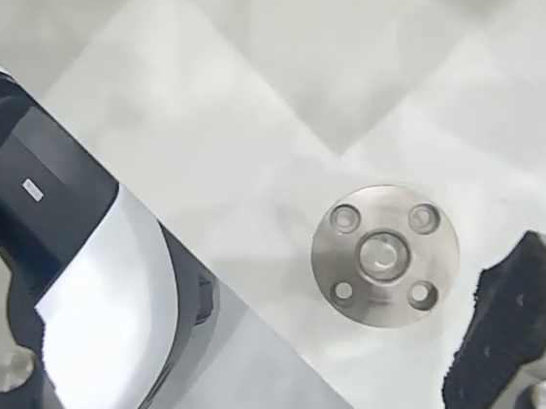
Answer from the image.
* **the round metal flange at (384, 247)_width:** 2.3 in
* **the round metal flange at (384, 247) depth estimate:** 7.6 in
